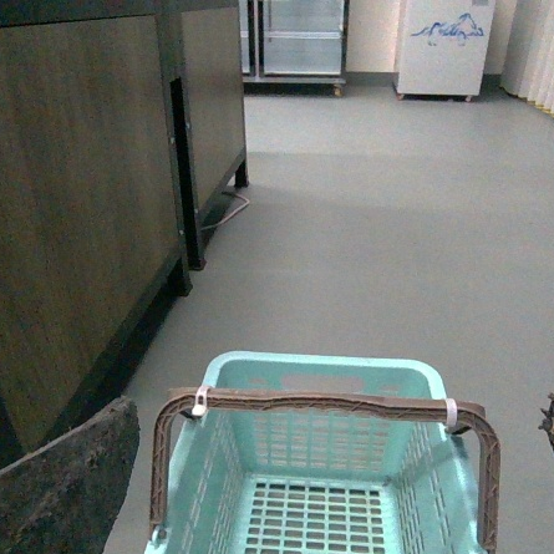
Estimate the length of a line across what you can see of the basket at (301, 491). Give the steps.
Real size ≈ 27.7 cm
Edge pixels: (153, 474), (497, 474)
Size in the image = 497 - 153 = 344 px
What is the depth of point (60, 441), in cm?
7.8
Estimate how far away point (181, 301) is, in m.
1.07
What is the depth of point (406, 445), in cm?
63.6
